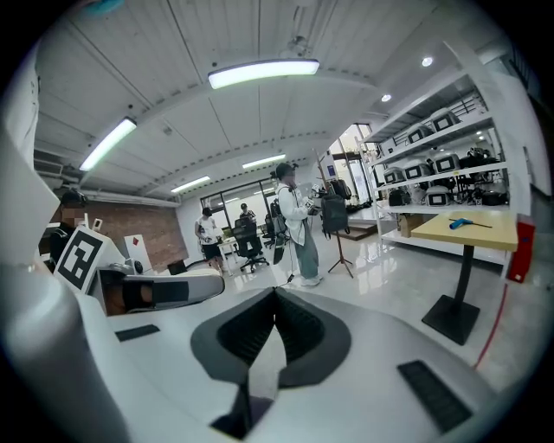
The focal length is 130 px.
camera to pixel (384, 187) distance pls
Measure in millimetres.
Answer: About 1620 mm.
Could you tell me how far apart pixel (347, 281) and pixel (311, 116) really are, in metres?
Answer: Straight line: 3.108 m.
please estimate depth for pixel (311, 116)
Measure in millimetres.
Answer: Pixel (311, 116) sits about 2261 mm away.
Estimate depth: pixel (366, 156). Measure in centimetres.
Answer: About 179.2 cm.
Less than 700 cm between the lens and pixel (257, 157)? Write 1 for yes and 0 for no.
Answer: 1
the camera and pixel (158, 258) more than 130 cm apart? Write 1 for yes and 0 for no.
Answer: 1
